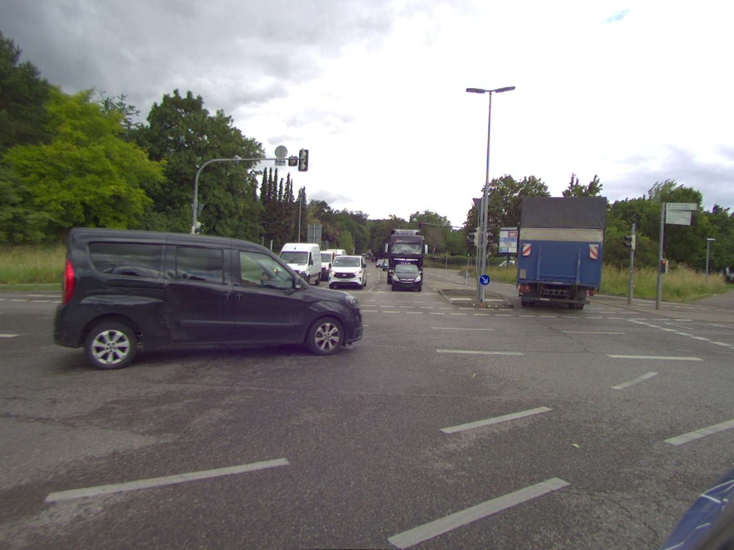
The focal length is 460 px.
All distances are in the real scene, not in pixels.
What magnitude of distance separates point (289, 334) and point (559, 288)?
45.1 feet

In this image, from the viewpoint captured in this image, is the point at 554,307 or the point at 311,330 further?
the point at 554,307

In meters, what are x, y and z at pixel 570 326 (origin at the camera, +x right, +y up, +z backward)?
(5.13, -1.26, -11.75)

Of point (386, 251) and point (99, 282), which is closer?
point (99, 282)

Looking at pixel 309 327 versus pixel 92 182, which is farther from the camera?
pixel 92 182

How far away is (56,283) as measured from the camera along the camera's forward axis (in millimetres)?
5604

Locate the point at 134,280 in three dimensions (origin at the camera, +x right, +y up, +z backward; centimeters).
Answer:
(-312, -7, -599)

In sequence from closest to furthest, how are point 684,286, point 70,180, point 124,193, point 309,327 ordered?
point 309,327
point 684,286
point 70,180
point 124,193

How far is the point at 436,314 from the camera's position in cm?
1367

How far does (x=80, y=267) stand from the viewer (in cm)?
574

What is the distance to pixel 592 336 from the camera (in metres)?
9.96

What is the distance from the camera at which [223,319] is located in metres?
6.50

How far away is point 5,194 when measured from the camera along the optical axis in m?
28.5

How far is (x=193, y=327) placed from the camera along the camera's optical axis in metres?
6.35

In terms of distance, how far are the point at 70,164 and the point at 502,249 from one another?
42.1m

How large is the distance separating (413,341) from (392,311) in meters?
5.33

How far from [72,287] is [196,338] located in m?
1.68

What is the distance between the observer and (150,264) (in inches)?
241

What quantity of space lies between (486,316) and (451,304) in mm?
3550

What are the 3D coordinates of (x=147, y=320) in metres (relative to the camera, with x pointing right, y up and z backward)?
(-2.98, -0.60, -6.08)

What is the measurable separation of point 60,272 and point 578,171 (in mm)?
46672

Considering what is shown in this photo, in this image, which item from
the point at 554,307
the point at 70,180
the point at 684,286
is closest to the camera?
the point at 554,307

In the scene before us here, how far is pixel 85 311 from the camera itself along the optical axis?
5.69m
